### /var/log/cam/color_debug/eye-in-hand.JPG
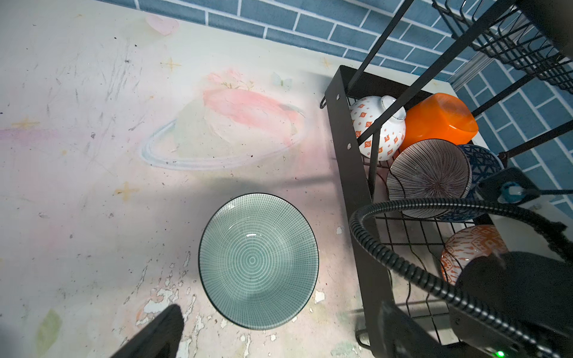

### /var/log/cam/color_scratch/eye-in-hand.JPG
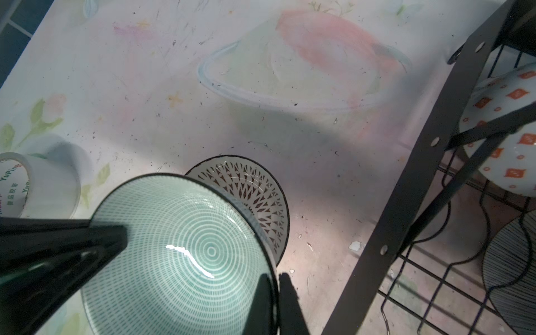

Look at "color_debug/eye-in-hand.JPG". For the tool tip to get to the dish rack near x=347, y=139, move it 107 millimetres to the right, 21 millimetres up and 245 millimetres forward.
